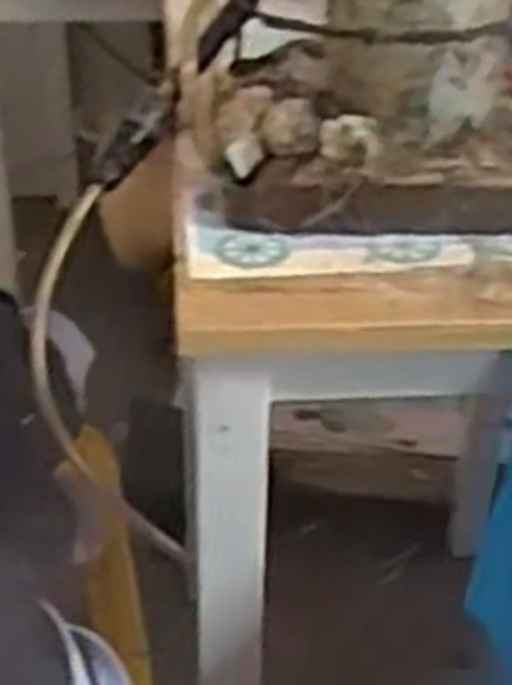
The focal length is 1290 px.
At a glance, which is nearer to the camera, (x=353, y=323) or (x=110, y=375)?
(x=353, y=323)

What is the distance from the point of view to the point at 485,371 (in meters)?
0.717

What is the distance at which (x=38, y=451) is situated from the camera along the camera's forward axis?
102.7 centimetres

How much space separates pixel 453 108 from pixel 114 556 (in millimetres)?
491

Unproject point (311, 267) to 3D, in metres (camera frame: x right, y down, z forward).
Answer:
(0.031, -0.041, 0.726)

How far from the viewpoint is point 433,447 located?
168.9 cm

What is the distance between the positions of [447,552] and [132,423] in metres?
0.458

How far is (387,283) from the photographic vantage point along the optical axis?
0.711m

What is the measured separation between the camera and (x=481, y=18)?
0.758 metres

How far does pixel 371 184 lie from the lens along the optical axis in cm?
74.1

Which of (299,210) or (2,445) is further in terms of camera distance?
(2,445)

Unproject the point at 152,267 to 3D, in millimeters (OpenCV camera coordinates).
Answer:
(-155, -110, 1950)

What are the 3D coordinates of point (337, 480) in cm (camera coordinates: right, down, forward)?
(11.0, 18.7, 172.6)

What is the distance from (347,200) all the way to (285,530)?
3.465ft

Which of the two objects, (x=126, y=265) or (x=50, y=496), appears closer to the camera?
(x=50, y=496)

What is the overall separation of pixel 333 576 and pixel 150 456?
33.1cm

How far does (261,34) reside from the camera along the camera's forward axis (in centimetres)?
82.7

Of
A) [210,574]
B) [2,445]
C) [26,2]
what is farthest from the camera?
[26,2]

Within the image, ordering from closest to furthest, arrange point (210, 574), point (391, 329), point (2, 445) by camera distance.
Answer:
point (391, 329)
point (210, 574)
point (2, 445)

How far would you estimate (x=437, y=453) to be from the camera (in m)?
1.694

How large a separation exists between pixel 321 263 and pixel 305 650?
85.2 centimetres

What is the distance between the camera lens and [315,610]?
151.0 centimetres

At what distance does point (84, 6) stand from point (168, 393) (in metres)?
0.648
